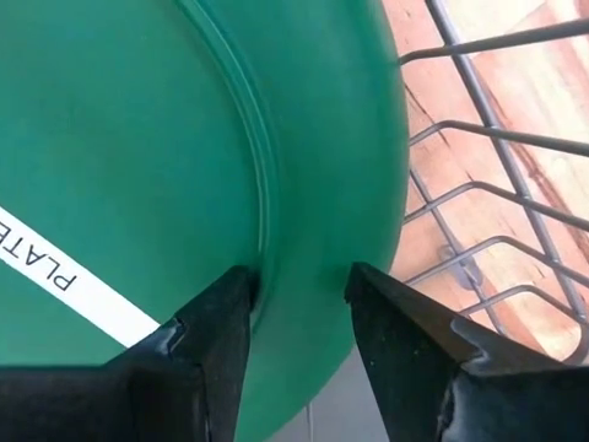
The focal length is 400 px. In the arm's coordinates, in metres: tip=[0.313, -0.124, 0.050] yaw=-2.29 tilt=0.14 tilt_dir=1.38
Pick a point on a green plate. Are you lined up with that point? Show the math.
Green plate: pixel (177, 130)
Spot straight below the gripper: (300, 267)
Error right in the picture ≈ -0.036 m
Error up in the picture ≈ 0.038 m
Picture right, in the arm's axes = (cos(yaw), sin(yaw)) = (cos(-2.29), sin(-2.29)) = (-0.659, -0.752)
Picture up, in the arm's axes = (-sin(yaw), cos(yaw)) = (0.752, -0.659)
Move = error right × picture right + error up × picture up = -0.036 × (-0.659, -0.752) + 0.038 × (0.752, -0.659) = (0.052, 0.002) m
New position = tip + move = (0.313, -0.124) + (0.052, 0.002) = (0.365, -0.122) m
Length of the move = √(0.052² + 0.002²) = 0.052 m
Lined up (within 0.02 m)? 0.052 ≥ 0.02, so no
